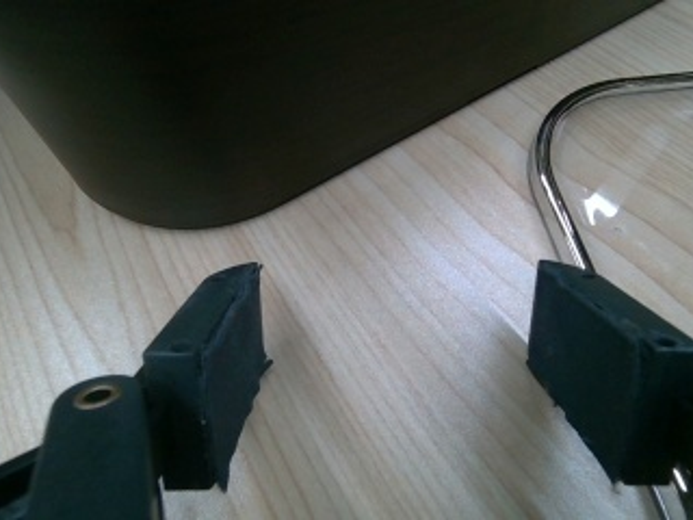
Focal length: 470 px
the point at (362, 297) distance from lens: 11.3 centimeters
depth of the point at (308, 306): 11.2 centimeters
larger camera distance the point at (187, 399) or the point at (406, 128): The point at (406, 128)
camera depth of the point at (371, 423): 9.8 centimeters
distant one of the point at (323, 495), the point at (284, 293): The point at (284, 293)
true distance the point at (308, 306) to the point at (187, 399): 5.3 centimeters
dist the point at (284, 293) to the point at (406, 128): 5.9 centimeters
